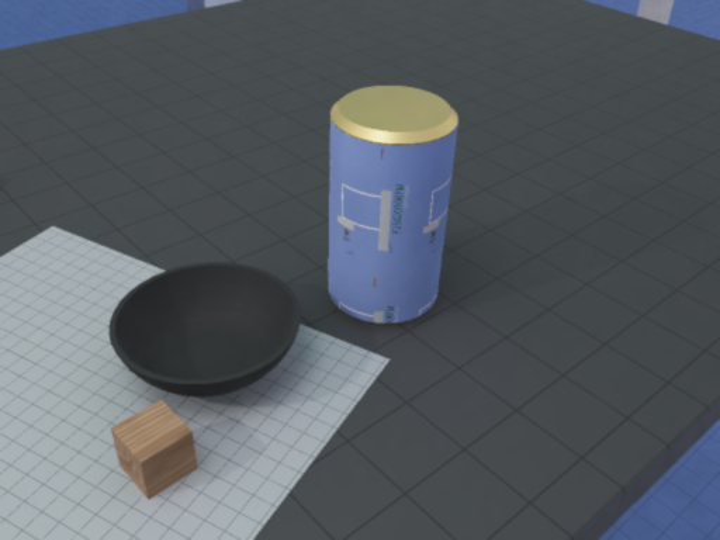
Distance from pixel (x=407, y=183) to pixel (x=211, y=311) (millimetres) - 137 millimeters
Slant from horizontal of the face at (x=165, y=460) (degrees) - 90°
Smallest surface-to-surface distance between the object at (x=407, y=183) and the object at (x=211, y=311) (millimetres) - 31 millimeters
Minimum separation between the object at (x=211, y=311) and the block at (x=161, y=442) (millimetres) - 8 millimeters
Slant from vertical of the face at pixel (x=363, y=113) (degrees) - 90°
